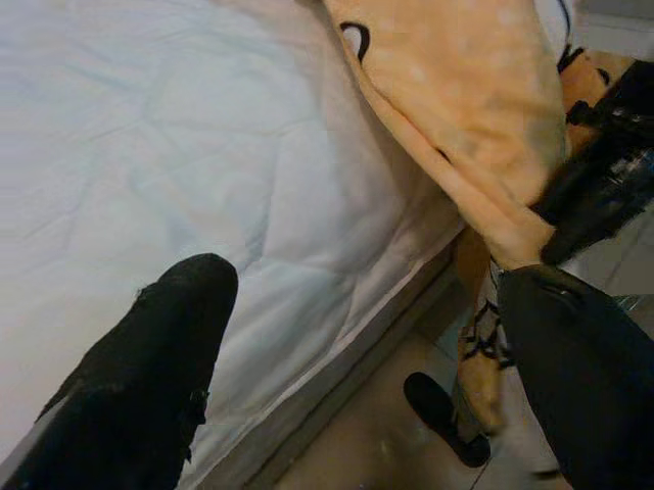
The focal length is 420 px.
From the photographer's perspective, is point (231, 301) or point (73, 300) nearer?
point (231, 301)

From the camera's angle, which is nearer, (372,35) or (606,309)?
(606,309)

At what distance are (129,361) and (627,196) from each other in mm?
219

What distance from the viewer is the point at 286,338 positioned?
0.27 meters

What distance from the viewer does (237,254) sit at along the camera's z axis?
0.25m

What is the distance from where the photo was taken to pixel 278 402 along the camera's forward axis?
11.36 inches

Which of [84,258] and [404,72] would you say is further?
[404,72]

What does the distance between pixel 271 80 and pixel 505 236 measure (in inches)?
7.67

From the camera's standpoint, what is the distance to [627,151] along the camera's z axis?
0.20 metres

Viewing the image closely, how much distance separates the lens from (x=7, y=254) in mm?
230

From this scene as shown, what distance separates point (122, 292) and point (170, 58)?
18.2cm

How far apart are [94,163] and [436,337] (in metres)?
0.74

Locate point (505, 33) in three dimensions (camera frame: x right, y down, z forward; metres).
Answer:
(0.107, -0.131, 0.255)

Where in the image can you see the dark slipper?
(441,417)

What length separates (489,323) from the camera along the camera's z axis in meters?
0.37

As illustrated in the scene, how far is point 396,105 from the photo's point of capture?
0.26 m

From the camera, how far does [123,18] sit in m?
0.33

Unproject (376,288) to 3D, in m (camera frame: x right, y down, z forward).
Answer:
(0.032, 0.031, 0.303)
